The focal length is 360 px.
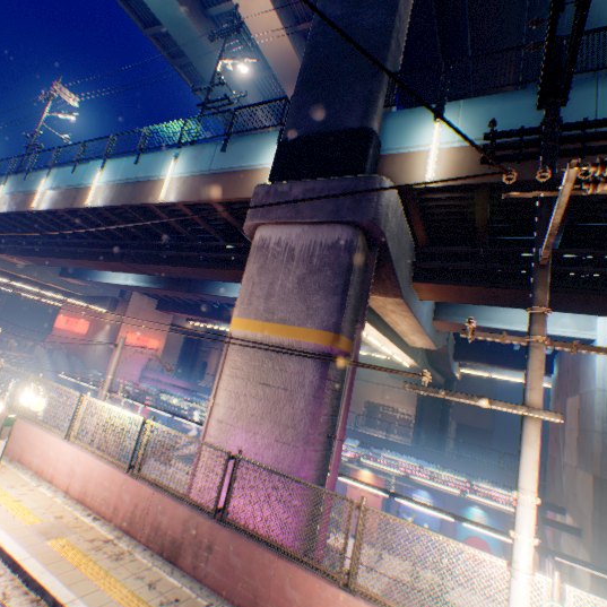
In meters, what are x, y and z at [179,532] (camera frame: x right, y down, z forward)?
(-2.41, 4.40, 7.04)

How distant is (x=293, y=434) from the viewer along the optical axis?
8.35 meters

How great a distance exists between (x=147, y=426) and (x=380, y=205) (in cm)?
761

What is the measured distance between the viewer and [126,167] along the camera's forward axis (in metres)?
15.8

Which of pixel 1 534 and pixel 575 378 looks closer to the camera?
pixel 1 534

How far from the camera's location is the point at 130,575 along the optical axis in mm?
6317

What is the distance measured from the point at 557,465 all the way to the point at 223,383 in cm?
1927

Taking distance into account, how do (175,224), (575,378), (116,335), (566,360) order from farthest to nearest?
(116,335) → (566,360) → (575,378) → (175,224)

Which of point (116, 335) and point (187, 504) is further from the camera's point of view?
point (116, 335)

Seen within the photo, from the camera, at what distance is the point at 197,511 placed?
7.06 m

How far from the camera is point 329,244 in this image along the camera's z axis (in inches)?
365

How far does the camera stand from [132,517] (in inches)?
299

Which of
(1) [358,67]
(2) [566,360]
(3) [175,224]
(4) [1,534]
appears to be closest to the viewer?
(4) [1,534]

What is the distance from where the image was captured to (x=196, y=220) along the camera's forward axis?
49.0ft

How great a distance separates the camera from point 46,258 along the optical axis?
2364 centimetres

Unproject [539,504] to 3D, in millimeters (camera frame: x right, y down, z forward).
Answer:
(10955, 9325, 17795)

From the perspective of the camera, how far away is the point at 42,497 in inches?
321

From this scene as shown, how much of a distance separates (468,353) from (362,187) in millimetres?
20965

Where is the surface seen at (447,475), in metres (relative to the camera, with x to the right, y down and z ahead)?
(7.44, 8.91, 19.63)

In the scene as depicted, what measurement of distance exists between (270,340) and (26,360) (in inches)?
1404

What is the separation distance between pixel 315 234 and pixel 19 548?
28.5 ft

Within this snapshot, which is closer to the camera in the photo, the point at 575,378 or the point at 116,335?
the point at 575,378

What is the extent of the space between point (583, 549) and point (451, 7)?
2453 centimetres
